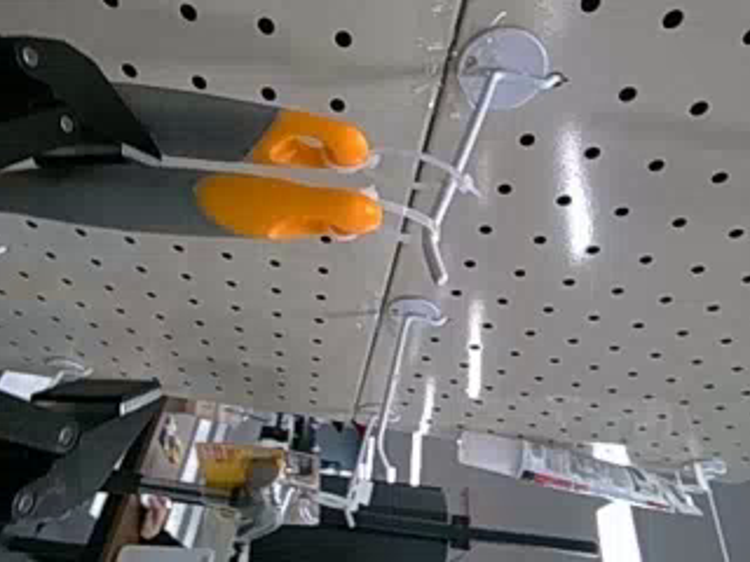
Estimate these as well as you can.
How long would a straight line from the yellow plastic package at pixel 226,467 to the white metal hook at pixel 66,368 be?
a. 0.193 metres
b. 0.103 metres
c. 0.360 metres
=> a
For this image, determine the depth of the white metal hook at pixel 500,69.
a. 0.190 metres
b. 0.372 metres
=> a
